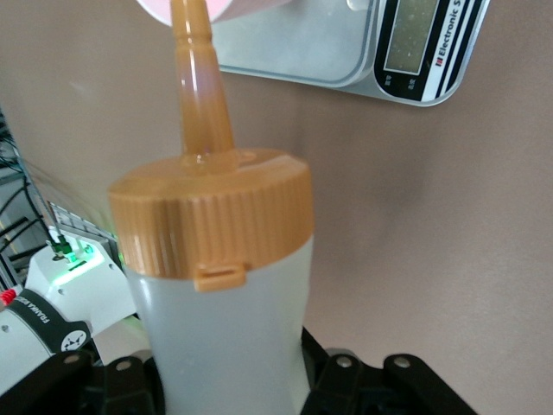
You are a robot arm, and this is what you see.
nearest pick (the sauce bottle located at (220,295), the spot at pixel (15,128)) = sauce bottle located at (220,295)
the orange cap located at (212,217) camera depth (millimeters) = 87
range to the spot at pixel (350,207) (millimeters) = 289
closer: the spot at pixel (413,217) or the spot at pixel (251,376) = spot at pixel (251,376)
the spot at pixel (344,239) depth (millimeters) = 308
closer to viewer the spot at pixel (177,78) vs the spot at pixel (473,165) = spot at pixel (473,165)
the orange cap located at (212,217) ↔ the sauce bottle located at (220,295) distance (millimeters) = 23
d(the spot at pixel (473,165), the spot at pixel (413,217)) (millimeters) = 59
